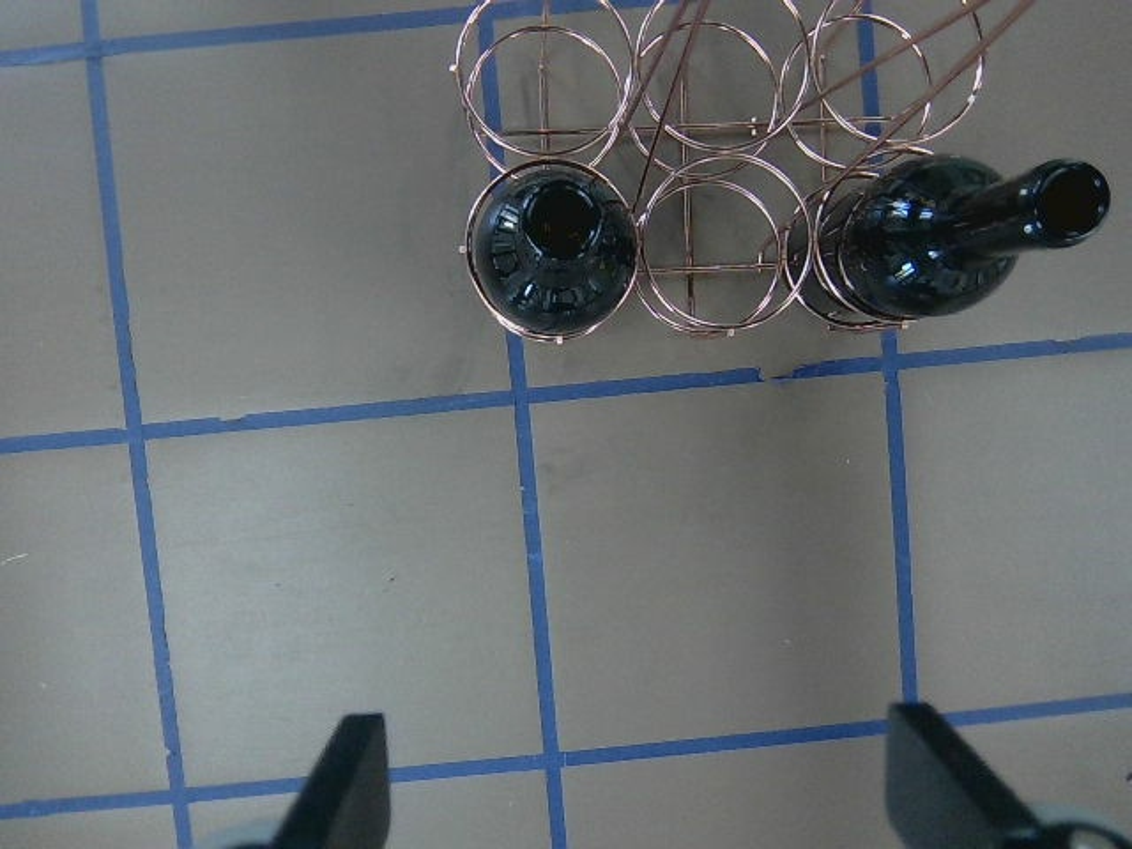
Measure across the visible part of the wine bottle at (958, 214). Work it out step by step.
Physical span: about 6.4 cm
Opposite edges: (926, 156), (998, 283)
Apparent span = sqrt((998 - 926)^2 + (283 - 156)^2) = 146 px
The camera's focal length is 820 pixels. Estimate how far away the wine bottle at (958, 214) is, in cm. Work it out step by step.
Depth = focal length * physical span / apparent span = 820 * 6.4 / 146 = 35.9 cm
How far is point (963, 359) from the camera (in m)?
0.53
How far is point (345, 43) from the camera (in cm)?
50.5
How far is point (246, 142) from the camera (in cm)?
50.8
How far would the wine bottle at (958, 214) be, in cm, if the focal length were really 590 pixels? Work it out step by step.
Depth = focal length * physical span / apparent span = 590 * 6.4 / 146 = 25.9 cm
